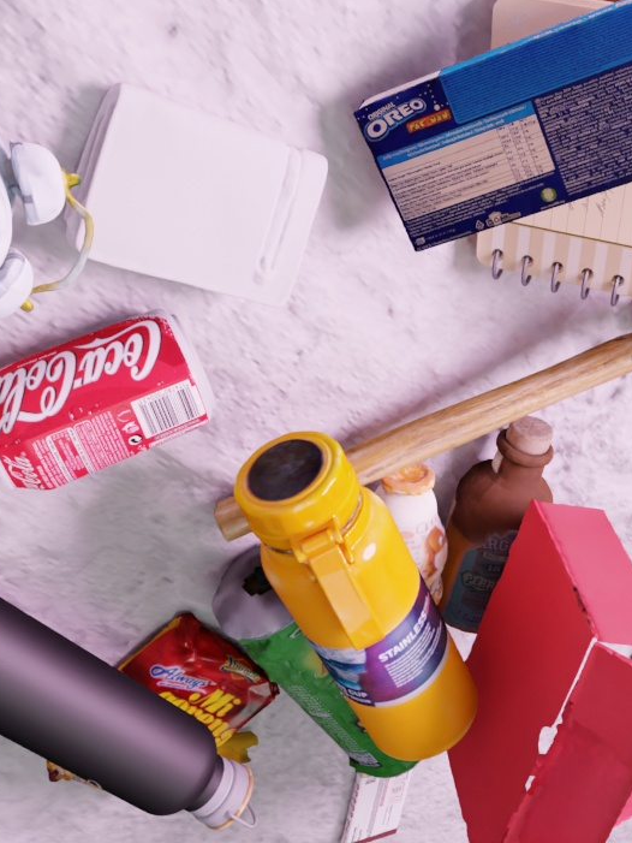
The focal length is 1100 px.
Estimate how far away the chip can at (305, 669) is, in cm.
75.2
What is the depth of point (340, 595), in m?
0.60
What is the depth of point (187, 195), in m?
0.52
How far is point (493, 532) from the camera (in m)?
0.72
